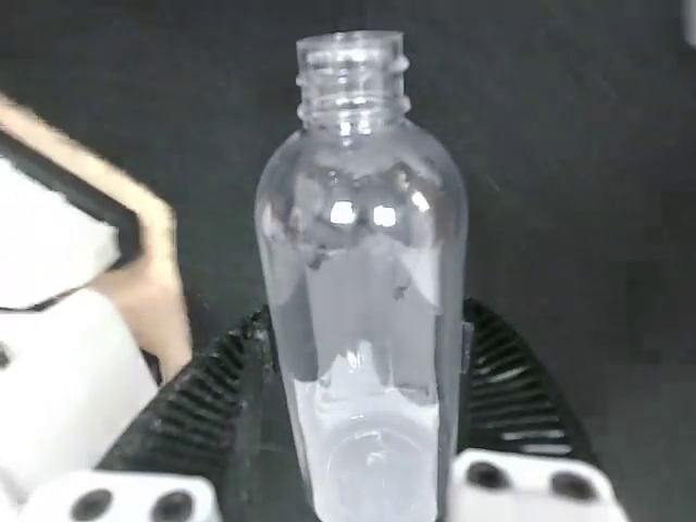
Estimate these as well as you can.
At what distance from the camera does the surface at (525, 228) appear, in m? 0.116 m
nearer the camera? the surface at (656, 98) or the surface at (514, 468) The surface at (514, 468)
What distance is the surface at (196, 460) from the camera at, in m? 0.088 m
